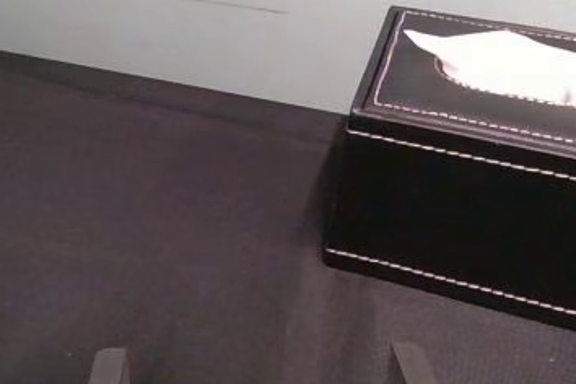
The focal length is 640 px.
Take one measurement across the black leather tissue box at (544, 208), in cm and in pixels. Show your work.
Real size ≈ 14.5 cm
Edges: (526, 315), (574, 34)
Size in the image = √((574 - 526)² + (315 - 34)²) = 285 px
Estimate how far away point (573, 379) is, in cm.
28.2
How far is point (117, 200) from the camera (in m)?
0.375
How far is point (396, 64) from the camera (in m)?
0.313
